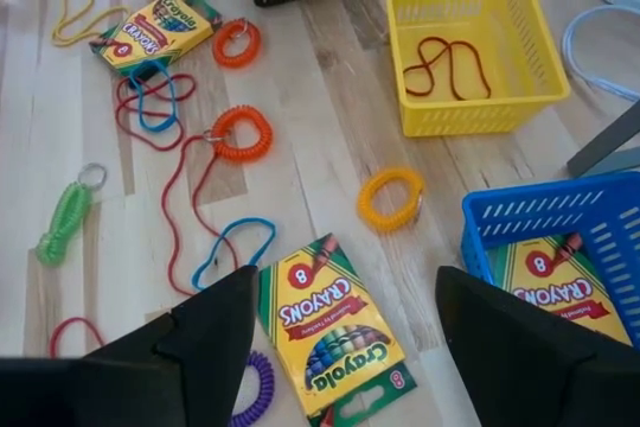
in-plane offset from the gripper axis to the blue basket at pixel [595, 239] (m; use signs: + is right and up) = (0.18, -0.05)
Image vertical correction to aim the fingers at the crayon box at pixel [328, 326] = down
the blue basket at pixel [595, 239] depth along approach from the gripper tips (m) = 0.14
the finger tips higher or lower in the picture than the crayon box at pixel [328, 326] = higher
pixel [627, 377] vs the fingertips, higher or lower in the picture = lower
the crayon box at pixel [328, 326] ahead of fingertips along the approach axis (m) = 0.11
